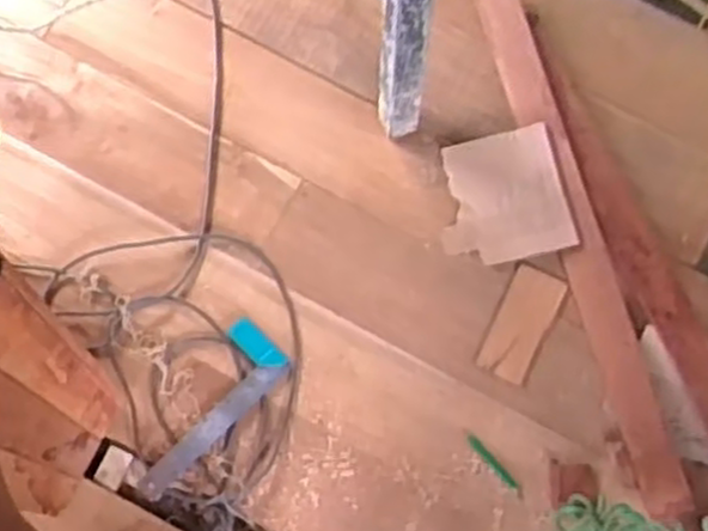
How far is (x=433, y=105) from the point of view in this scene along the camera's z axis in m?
1.493

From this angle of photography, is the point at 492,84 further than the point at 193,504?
Yes

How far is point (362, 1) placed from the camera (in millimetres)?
1499

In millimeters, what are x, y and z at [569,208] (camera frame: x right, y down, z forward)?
(318, -80, 1419)

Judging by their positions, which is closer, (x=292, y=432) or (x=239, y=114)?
(x=292, y=432)

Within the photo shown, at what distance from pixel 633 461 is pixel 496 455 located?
192mm

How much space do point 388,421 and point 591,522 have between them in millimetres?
319

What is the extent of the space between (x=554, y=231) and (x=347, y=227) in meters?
0.311

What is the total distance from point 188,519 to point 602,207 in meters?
0.764

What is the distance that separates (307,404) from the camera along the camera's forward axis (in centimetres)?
140.0

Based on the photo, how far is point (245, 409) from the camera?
137.6cm

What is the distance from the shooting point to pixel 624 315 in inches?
54.06

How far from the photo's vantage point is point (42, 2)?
5.091ft

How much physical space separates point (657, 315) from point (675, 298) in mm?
54

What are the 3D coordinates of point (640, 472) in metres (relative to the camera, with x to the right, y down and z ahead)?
(0.412, 0.302, 1.344)

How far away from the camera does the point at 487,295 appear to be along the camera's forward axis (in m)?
1.431

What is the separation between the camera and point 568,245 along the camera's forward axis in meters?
1.418

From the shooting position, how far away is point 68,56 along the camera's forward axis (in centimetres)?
151.1

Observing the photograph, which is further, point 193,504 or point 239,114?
point 239,114

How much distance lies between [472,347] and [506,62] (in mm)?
437

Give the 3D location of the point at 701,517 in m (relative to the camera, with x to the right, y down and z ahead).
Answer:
(0.450, 0.330, 1.211)
